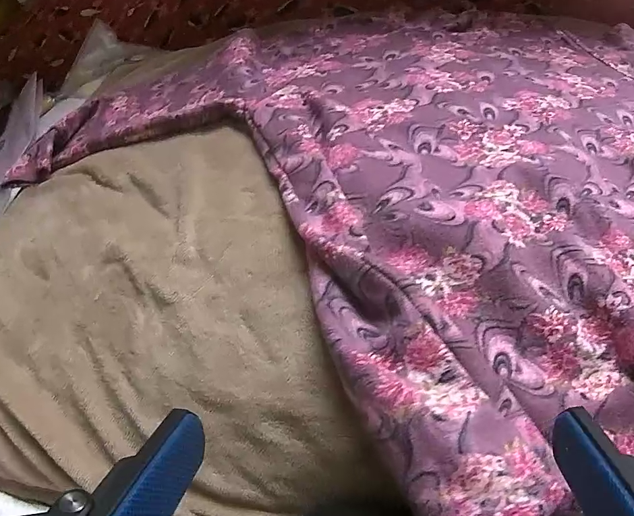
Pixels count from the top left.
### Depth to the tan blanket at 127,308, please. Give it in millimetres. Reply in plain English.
From the lens, the tan blanket at 127,308 is about 257 millimetres away.

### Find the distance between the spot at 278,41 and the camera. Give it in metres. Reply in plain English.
From the viewpoint of this photo, the spot at 278,41 is 0.451 metres away.

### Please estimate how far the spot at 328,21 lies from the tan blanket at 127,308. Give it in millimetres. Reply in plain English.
The vector from the spot at 328,21 to the tan blanket at 127,308 has a length of 427 millimetres.

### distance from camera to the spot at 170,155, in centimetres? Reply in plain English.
From the viewpoint of this photo, the spot at 170,155 is 34.2 centimetres away.

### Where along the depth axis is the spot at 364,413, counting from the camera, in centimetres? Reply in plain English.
The spot at 364,413 is at a depth of 17.5 centimetres.

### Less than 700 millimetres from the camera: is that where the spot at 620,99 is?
yes

